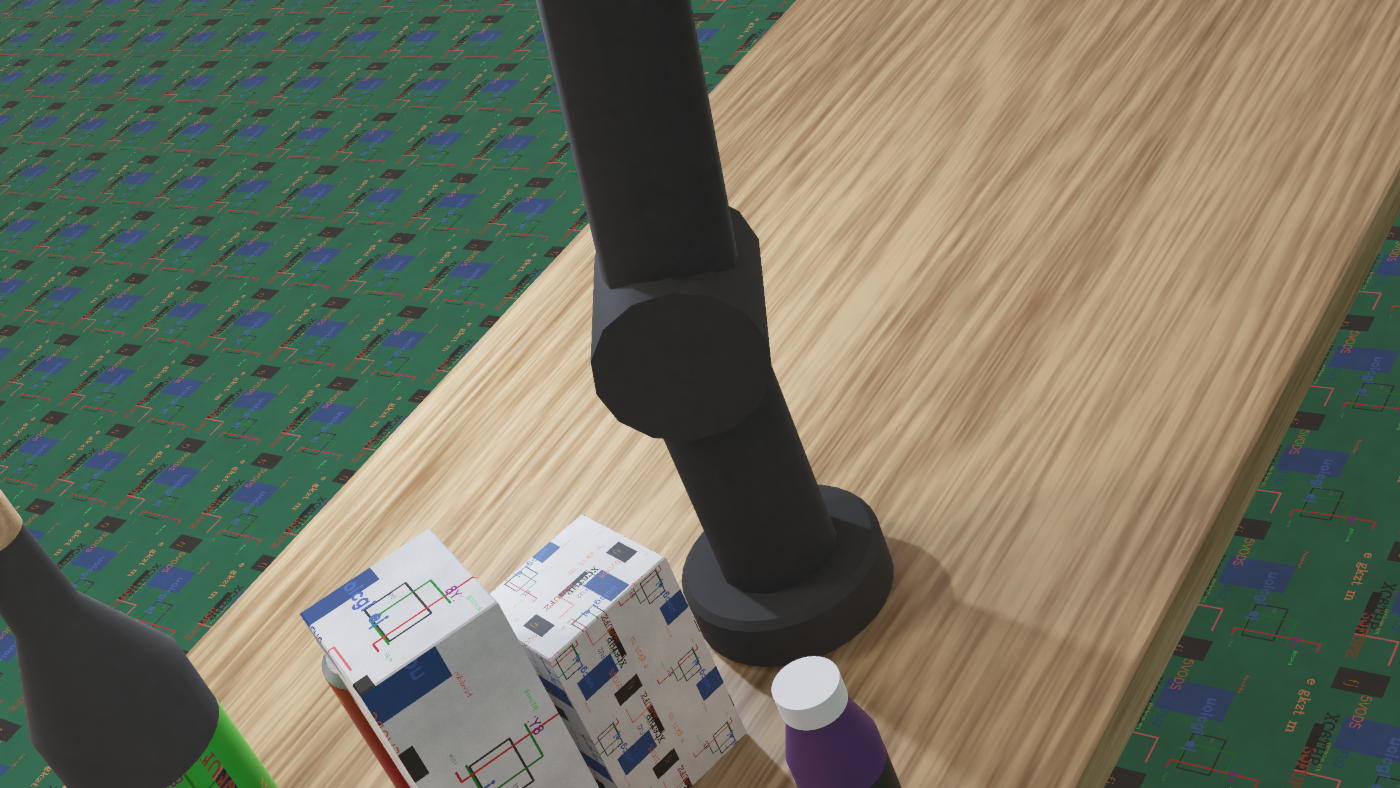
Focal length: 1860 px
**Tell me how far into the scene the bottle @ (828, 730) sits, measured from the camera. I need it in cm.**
approximately 78.2 centimeters

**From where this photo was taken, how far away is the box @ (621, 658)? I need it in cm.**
approximately 88.1 centimeters

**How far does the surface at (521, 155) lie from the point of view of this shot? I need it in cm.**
approximately 296.7 centimeters

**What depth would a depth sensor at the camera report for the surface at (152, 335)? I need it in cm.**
approximately 289.8 centimeters

